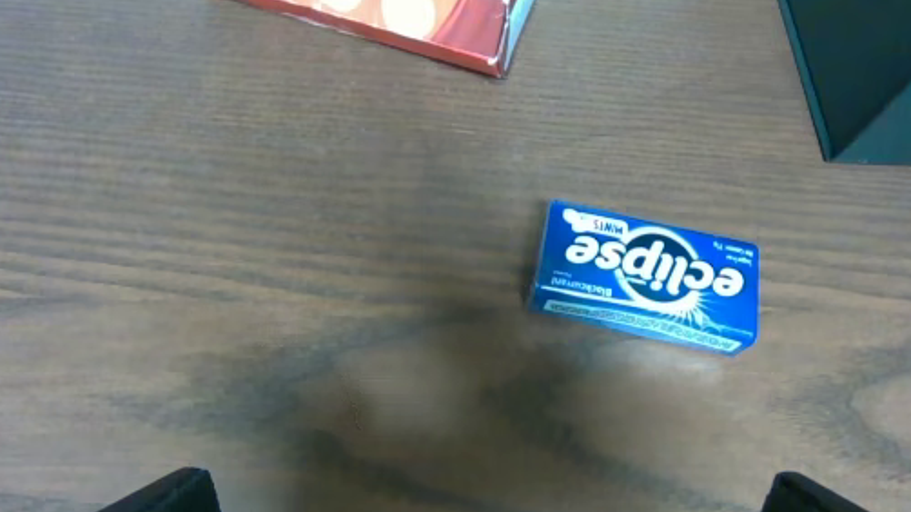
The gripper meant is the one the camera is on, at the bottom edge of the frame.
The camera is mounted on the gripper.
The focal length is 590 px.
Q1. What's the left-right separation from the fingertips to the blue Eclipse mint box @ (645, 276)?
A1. Right by 2.1 in

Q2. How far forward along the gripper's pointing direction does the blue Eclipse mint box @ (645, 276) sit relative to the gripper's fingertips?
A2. Around 4.3 in

